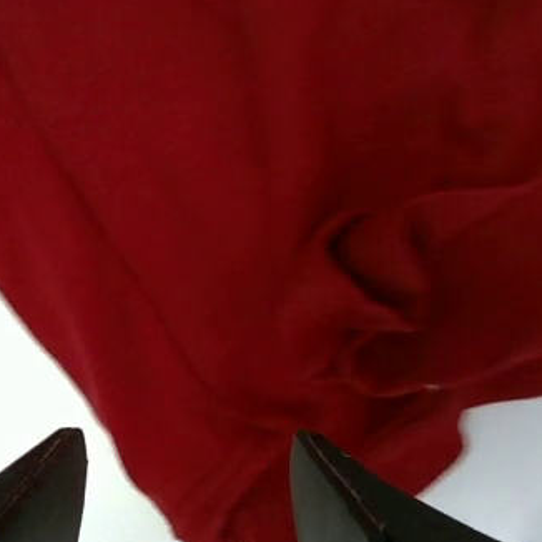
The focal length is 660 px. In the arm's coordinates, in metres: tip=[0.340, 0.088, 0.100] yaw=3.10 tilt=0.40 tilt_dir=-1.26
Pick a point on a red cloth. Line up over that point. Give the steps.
Red cloth: pixel (359, 197)
Going straight down, the gripper lands at: (224, 301)
Gap right in the image ≈ 0.042 m
Gap up in the image ≈ 0.035 m
Image right, in the arm's axes = (cos(yaw), sin(yaw)) = (cos(3.10), sin(3.10)) = (-0.999, 0.042)
Image up, in the arm's axes = (-sin(yaw), cos(yaw)) = (-0.042, -0.999)
Move = gap right × image right + gap up × image up = 0.042 × (-0.999, 0.042) + 0.035 × (-0.042, -0.999) = (-0.043, -0.033) m
Goal = tip + move = (0.340, 0.088) + (-0.043, -0.033) = (0.297, 0.055) m
Length of the move = √((-0.043)² + (-0.033)²) = 0.054 m
Lined up to begin with (within 0.02 m)? 0.054 ≥ 0.02, so no
